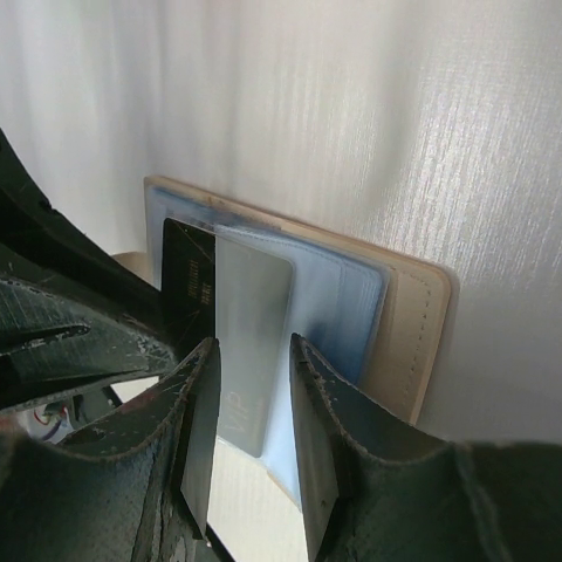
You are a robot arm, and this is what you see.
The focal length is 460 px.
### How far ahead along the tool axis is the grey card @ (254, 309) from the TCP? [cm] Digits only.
1.8

